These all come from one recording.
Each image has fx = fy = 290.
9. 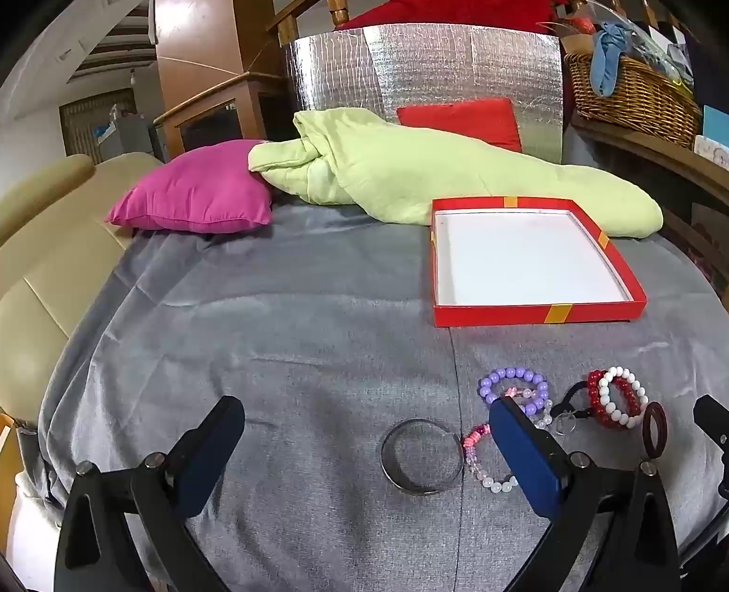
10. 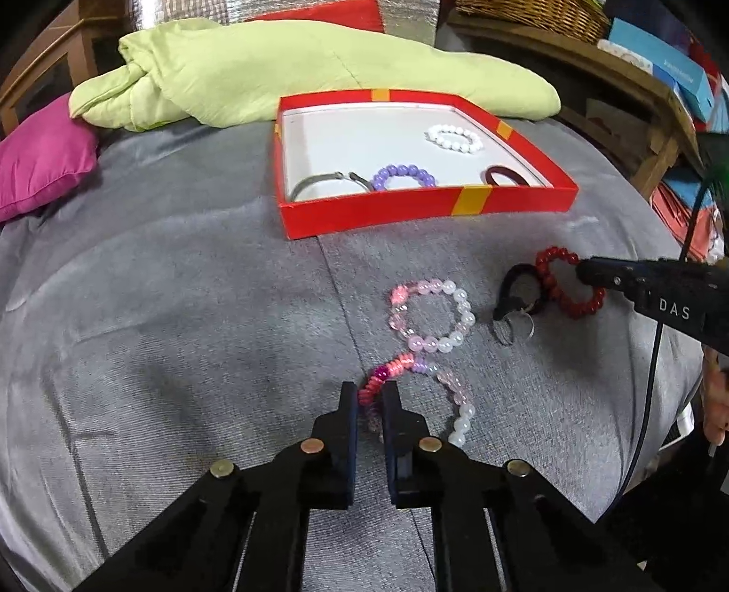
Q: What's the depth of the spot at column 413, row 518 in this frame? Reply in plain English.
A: It's 10.0 cm away.
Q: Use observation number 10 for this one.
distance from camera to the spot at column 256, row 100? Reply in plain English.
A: It's 31.5 cm away.
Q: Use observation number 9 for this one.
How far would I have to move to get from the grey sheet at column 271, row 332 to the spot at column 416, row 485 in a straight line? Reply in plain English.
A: Best guess: 22.6 cm.
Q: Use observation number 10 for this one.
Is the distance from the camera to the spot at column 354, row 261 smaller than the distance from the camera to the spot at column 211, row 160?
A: yep
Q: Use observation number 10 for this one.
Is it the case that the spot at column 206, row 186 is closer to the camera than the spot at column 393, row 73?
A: yep
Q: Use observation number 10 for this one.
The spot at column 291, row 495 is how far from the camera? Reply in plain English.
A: Looks like 5.7 cm.
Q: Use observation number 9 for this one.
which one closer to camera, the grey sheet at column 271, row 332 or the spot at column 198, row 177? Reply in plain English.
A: The grey sheet at column 271, row 332 sits closer.
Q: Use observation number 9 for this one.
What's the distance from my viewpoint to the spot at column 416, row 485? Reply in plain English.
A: Roughly 16.8 cm from the viewpoint.
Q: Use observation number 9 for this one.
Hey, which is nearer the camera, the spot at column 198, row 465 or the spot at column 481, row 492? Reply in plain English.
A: Pretty sure it's the spot at column 198, row 465.
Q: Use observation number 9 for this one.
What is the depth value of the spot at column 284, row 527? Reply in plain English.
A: Roughly 15.2 cm.
